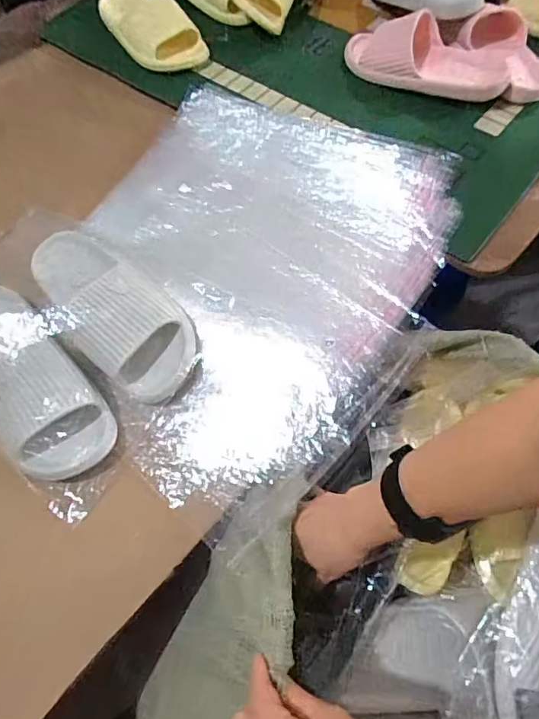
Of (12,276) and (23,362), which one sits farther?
(12,276)

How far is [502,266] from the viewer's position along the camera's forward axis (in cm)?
59.9

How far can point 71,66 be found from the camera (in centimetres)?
88.9

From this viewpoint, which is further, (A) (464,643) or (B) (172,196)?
(B) (172,196)

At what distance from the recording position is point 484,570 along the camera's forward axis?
1.657 ft

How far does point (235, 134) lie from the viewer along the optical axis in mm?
693

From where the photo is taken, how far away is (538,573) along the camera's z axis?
0.442 metres

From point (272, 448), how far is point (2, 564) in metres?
0.289

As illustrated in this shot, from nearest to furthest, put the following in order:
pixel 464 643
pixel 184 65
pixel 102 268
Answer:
pixel 464 643, pixel 102 268, pixel 184 65

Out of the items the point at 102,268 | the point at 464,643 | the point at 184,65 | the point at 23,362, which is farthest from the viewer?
the point at 184,65

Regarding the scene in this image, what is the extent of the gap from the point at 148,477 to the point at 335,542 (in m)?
0.204

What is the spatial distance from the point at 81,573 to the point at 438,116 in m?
0.763

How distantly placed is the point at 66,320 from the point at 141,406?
0.387 ft

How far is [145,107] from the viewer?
801mm

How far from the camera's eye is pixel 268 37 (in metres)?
0.838

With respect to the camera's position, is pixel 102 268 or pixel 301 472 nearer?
pixel 301 472

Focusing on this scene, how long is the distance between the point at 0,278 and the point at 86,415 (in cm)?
25.9

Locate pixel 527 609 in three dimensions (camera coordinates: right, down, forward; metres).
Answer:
(0.240, 0.232, 0.434)

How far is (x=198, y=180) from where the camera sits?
0.656 m

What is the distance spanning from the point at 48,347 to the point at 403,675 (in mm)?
489

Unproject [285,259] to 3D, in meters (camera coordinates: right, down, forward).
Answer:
(0.020, -0.119, 0.582)

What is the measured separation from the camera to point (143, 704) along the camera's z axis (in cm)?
50.9

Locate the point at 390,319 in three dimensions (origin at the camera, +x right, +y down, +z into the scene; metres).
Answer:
(0.136, -0.045, 0.536)
